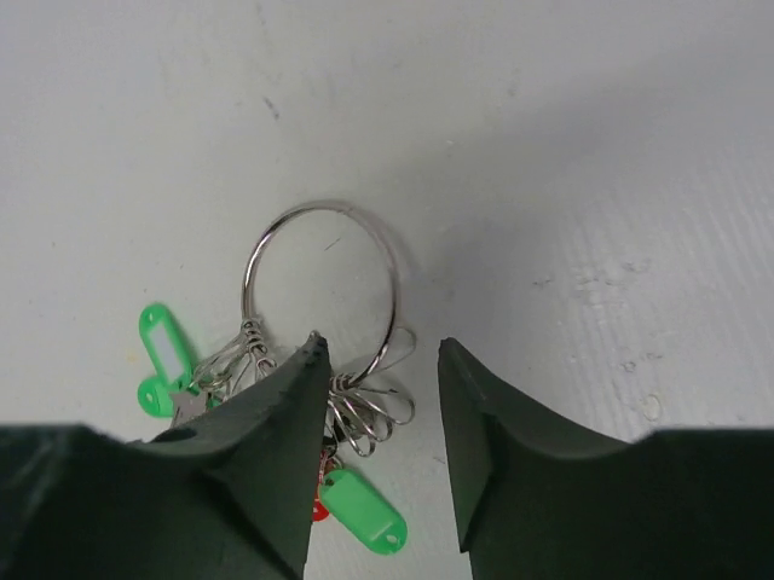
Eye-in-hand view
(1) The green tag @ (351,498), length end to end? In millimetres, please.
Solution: 47 mm.
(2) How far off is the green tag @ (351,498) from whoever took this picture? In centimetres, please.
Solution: 21.9 cm.
